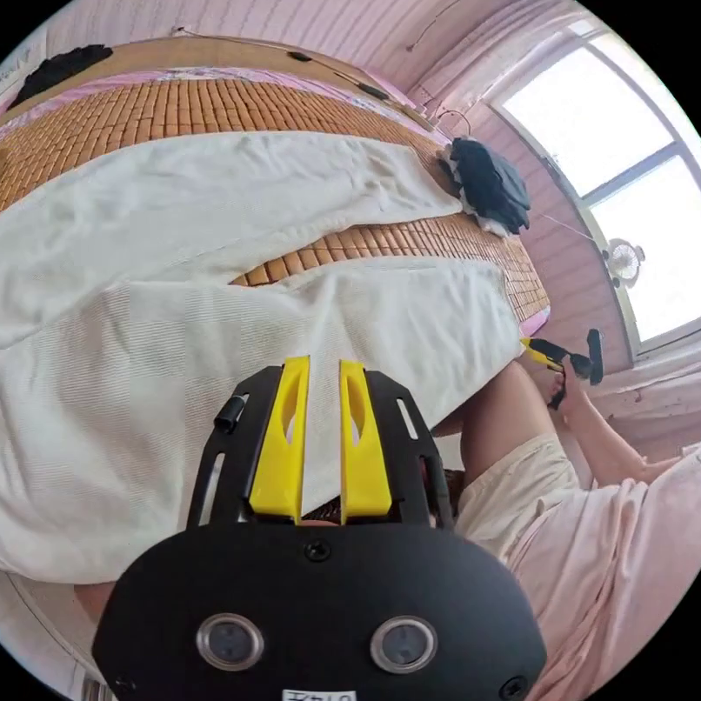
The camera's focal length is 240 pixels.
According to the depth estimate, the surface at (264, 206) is 10.1 inches from the camera.
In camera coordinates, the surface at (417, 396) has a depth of 11.2 inches.
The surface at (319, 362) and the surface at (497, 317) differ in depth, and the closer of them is the surface at (319, 362).
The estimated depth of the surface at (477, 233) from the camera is 23.9 inches.
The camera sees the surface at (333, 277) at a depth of 10.1 inches.
